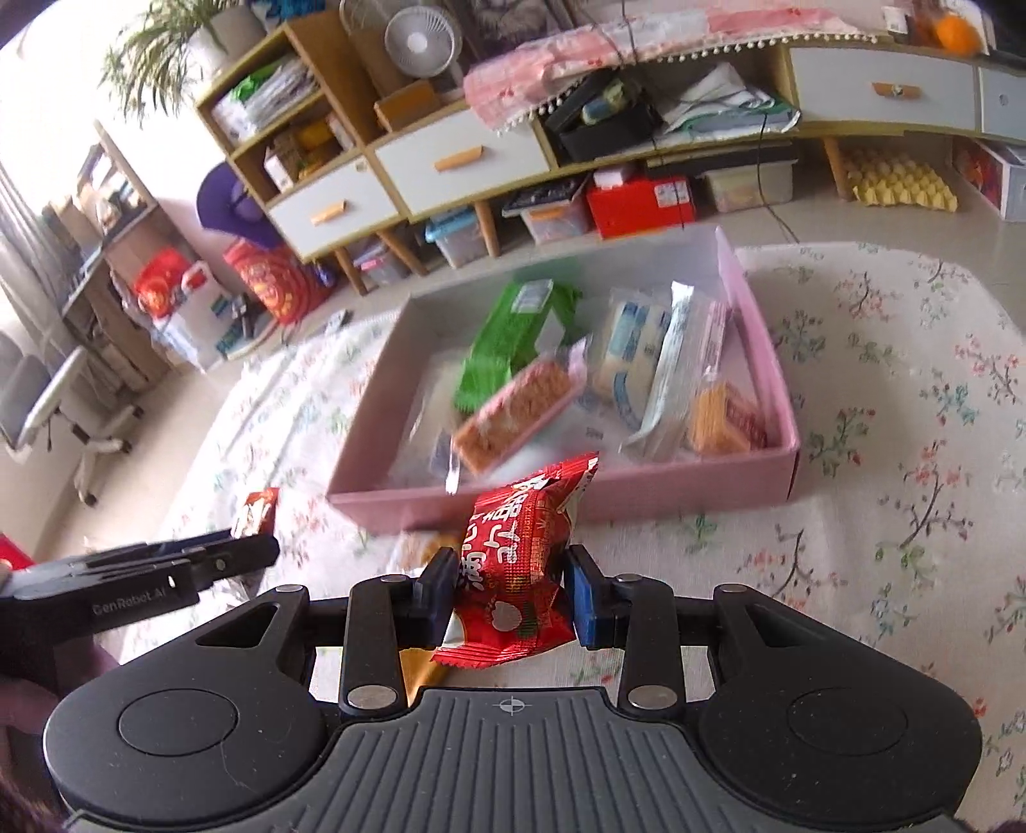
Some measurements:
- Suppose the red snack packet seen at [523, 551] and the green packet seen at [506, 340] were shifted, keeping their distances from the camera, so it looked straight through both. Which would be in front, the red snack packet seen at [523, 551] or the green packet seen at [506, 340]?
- The red snack packet.
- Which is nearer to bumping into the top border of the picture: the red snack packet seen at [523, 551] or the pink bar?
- The pink bar.
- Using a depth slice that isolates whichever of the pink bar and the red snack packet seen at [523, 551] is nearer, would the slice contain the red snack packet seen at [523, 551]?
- Yes.
